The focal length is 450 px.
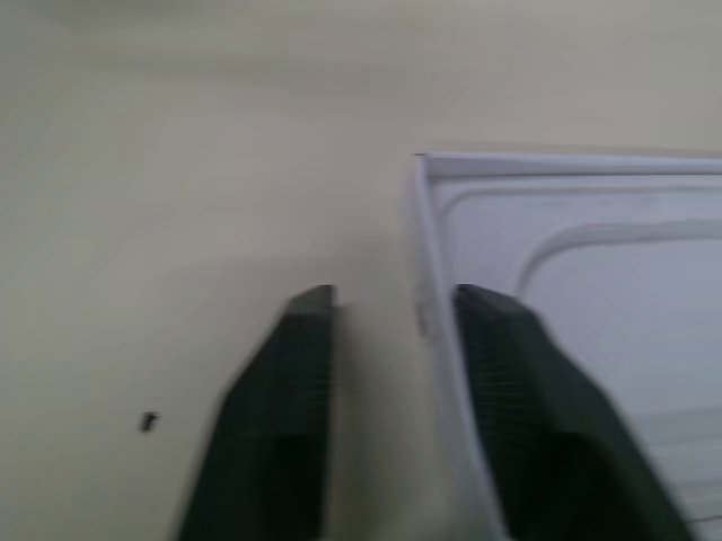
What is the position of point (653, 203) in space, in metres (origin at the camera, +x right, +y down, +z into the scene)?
(0.083, -0.019, 0.123)

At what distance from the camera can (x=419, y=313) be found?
9.9 centimetres

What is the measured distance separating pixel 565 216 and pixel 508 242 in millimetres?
20

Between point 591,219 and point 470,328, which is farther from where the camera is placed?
point 591,219

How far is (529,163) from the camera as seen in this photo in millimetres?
119

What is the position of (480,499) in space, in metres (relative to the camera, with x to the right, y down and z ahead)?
(0.022, 0.040, 0.077)

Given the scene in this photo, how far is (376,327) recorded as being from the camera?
0.10 m

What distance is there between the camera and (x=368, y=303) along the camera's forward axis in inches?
3.98

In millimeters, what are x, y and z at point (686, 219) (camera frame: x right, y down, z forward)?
(92, -14, 123)

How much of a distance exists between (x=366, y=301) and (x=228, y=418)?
4.4cm

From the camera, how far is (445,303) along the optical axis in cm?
9.0

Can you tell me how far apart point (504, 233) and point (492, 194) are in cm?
1.1

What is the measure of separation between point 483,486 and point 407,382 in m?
0.03

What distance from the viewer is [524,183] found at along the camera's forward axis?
118mm

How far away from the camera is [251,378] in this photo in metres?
0.07

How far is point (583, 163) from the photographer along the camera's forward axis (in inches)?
4.88

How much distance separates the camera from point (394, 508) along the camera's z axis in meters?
0.08

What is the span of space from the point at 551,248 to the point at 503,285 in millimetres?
19

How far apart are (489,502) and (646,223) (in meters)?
0.09
